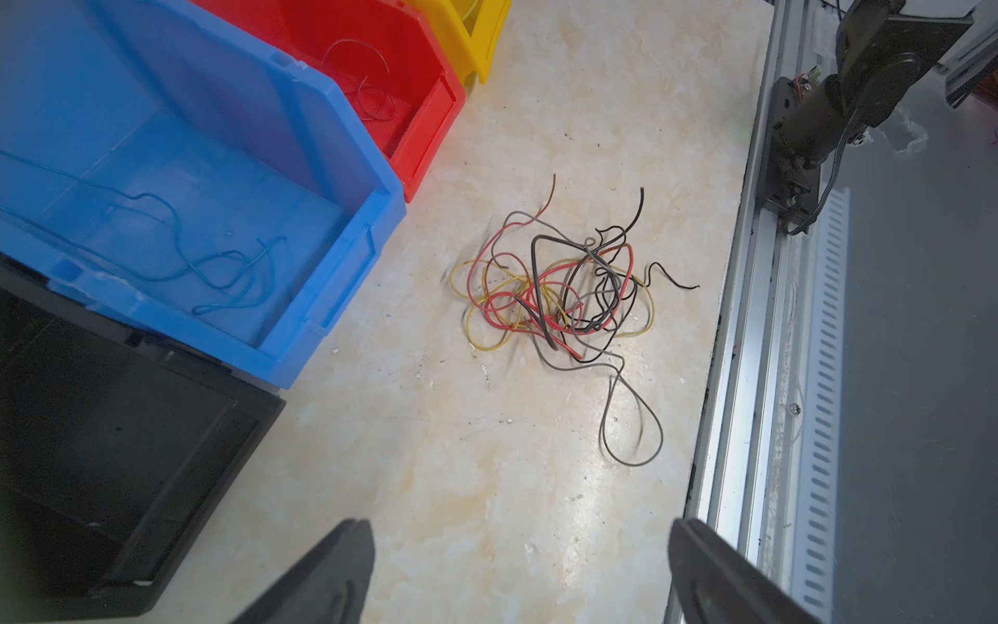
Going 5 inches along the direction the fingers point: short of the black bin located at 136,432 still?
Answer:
no
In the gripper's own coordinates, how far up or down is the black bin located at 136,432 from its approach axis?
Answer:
down by 2.6 inches
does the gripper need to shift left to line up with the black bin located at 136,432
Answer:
yes
